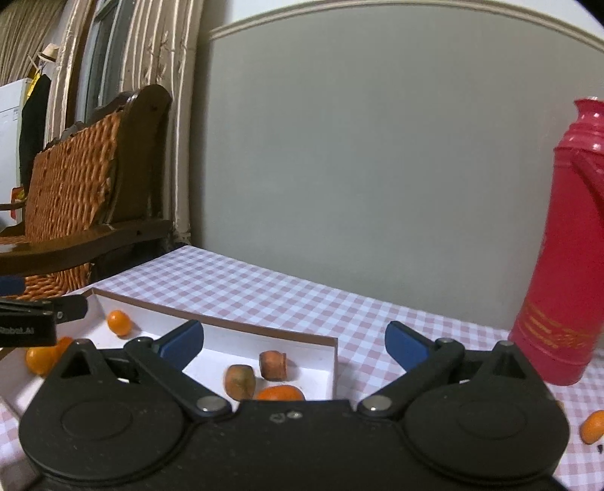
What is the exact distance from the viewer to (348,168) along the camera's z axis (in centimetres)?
46.4

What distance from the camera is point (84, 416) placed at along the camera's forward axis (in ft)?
0.132

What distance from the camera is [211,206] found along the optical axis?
0.650 metres

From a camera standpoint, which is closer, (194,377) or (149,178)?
(194,377)

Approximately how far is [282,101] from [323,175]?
0.567ft

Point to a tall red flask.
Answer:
[566, 241]

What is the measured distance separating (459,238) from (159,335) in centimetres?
45.7

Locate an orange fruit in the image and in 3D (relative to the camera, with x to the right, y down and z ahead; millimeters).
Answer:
(280, 393), at (-13, 108, 204)

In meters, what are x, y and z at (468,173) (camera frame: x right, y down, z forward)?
(0.265, -0.128, 0.365)

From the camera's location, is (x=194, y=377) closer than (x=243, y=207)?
Yes

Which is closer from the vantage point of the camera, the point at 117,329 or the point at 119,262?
the point at 117,329

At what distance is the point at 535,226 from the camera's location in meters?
0.323

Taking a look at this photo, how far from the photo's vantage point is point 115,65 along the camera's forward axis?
971 mm

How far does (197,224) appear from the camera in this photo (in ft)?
2.262

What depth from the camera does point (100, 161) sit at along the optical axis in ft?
1.745

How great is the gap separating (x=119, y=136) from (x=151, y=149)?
0.089 m

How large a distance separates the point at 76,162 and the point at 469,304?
107.2cm

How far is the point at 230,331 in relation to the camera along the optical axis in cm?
28.7

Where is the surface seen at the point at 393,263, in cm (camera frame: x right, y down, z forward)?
(16.5, 1.2, 46.6)
